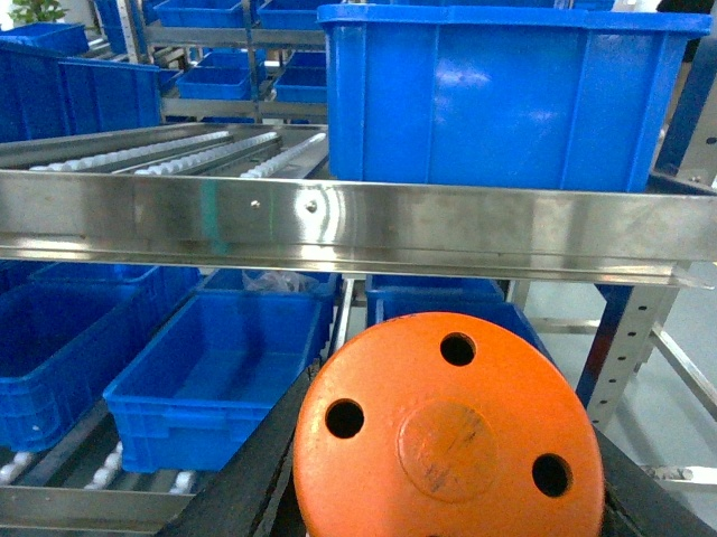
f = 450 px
I'm trying to figure out if the surface at column 163, row 351 or the round orange cap near column 448, row 430 is closer to the camera. Which?
A: the round orange cap near column 448, row 430 B: the surface at column 163, row 351
A
need distance the large deep blue crate near column 504, row 94 to the round orange cap near column 448, row 430
A: 78 inches B: 16 inches C: 36 inches
B
Give an estimate of the distance between the surface at column 437, row 319 and the surface at column 163, row 351.
A: 143 inches B: 92 inches C: 59 inches D: 38 inches
D
